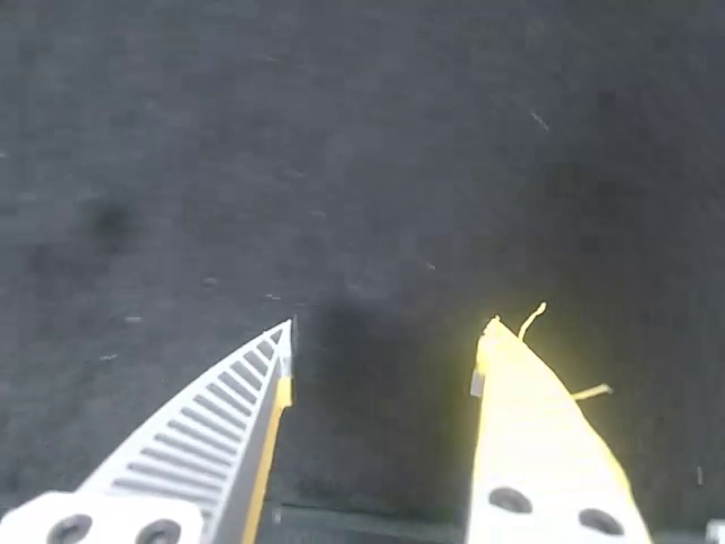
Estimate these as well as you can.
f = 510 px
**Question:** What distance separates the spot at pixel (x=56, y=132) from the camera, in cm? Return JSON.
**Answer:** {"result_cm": 12.9}

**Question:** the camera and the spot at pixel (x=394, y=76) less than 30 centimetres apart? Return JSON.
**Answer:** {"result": true}

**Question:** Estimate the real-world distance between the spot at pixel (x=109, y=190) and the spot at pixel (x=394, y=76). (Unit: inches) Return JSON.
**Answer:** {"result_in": 3.1}

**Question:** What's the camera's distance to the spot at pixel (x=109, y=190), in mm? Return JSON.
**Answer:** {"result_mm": 132}

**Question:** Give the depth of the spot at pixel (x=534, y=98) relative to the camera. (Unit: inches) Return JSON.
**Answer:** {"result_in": 5.4}

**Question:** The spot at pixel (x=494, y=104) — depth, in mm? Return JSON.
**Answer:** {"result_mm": 137}

